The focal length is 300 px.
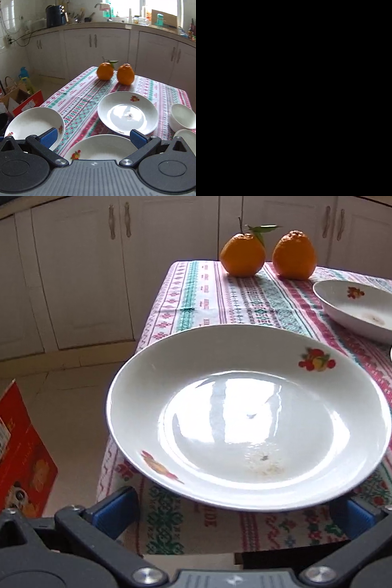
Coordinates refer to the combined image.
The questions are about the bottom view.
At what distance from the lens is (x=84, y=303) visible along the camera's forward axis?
115.5 centimetres

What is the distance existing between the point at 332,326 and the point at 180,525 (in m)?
0.30

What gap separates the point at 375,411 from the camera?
0.539 ft

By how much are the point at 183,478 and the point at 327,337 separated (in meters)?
0.24

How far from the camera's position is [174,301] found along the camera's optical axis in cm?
39.4

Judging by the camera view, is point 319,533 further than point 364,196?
No

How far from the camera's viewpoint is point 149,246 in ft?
3.40

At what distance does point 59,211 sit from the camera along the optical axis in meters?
0.90

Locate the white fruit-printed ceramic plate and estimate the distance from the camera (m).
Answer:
[249,414], 0.203 m

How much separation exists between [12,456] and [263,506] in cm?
71.4

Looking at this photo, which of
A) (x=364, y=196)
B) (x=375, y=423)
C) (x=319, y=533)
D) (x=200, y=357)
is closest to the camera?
(x=319, y=533)

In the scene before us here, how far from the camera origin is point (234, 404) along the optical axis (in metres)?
0.21

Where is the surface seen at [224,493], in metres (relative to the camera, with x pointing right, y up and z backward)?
(0.013, -0.050, -0.141)

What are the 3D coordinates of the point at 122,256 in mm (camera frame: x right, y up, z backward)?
(-301, 533, -1051)

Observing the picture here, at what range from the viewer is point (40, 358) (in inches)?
50.62

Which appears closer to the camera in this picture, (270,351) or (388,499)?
(388,499)

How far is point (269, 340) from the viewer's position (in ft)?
0.81

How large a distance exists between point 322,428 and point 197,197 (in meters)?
1.05
